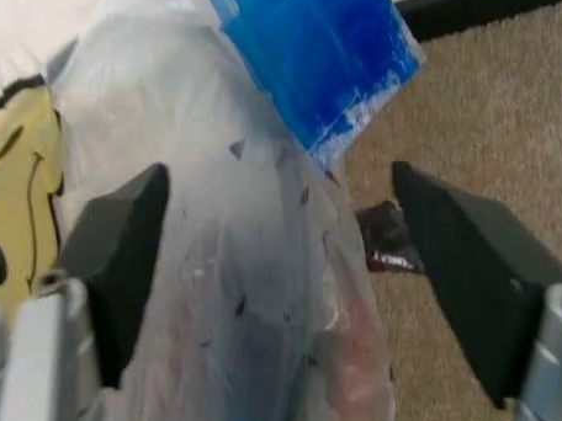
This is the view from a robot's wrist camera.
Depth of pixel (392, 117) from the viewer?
Approximately 16.9 inches.
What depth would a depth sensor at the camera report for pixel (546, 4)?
Approximately 15.5 inches.
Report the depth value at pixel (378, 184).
Approximately 16.4 inches.
